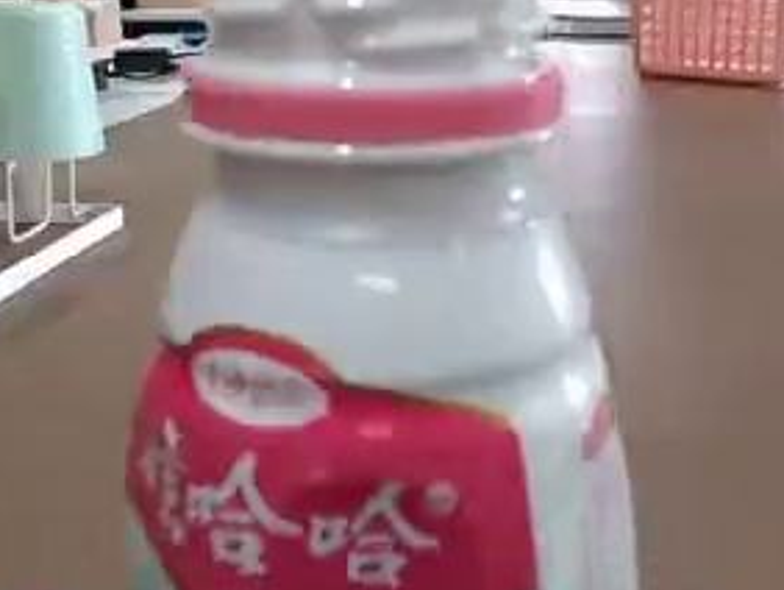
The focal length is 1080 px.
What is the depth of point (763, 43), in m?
1.461
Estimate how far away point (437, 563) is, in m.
0.102
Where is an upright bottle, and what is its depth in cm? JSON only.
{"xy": [373, 510], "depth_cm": 10.0}
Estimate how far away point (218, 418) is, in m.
0.103
